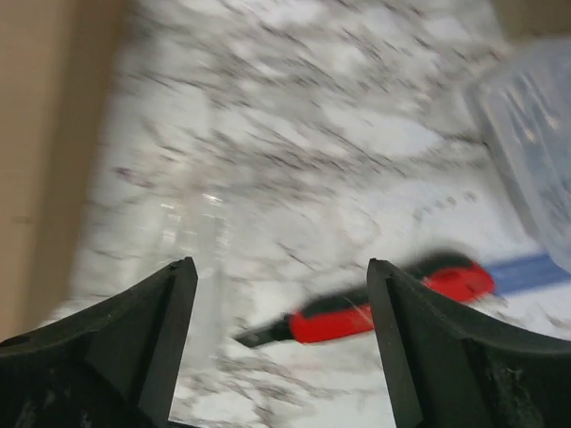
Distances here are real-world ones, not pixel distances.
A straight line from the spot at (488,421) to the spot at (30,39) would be 19.3 centimeters long.
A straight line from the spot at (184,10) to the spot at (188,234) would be 13.4 centimeters long.
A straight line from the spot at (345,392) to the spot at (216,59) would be 27.8 centimeters long.
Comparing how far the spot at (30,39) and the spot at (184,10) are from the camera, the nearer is the spot at (30,39).
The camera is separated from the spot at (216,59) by 21.0 centimeters.
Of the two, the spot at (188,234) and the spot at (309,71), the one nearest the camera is the spot at (309,71).
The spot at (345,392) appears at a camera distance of 31.4 centimeters.
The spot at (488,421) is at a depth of 6.0 centimeters.
